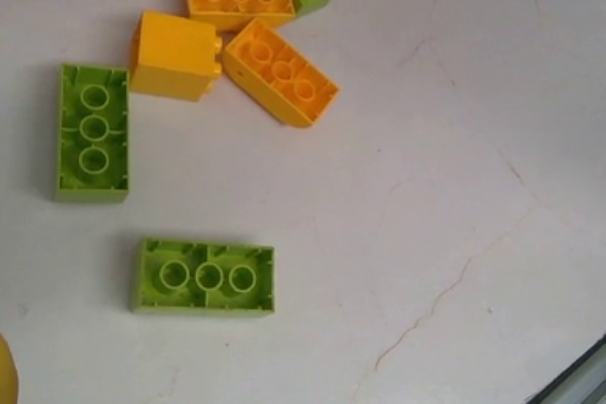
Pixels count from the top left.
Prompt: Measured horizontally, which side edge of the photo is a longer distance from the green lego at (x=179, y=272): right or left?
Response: right

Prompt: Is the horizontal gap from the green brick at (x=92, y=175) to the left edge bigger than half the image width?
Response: no

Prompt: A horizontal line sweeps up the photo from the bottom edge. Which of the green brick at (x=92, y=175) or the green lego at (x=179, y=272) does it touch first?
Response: the green lego

